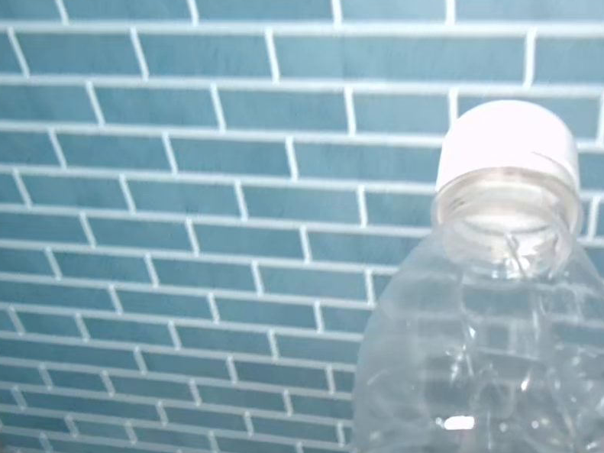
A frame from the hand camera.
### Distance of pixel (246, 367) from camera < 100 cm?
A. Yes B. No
A

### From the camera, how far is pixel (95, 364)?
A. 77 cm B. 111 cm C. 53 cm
A

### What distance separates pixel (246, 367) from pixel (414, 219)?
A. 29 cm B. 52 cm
A

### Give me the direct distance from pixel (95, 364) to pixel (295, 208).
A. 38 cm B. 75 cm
A

